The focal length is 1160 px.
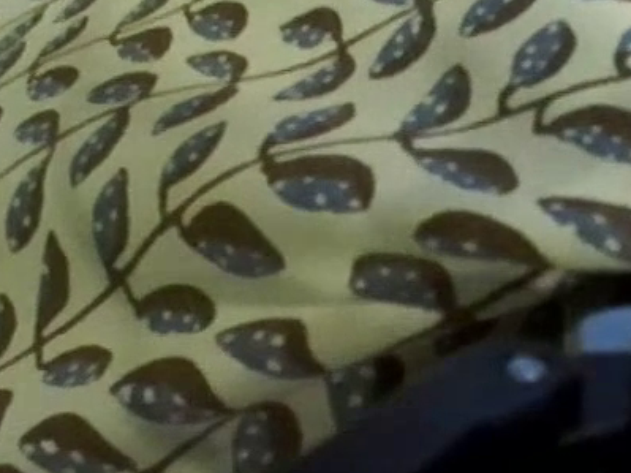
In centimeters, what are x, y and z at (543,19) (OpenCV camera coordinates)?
(3.5, -3.3, 17.3)

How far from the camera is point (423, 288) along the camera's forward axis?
158 mm

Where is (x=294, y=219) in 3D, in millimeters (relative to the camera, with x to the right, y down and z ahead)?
(-3, -3, 169)

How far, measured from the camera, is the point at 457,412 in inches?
4.43

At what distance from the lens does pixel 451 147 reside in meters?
0.17

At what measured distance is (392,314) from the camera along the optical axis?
0.528 ft

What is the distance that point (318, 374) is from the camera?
0.545 feet

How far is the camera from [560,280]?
0.15 metres

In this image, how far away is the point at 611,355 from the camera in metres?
0.13

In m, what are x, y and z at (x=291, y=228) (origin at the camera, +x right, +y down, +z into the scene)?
(-0.003, -0.001, 0.169)

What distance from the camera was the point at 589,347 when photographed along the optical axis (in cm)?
13.7

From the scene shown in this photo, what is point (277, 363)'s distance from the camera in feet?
0.55
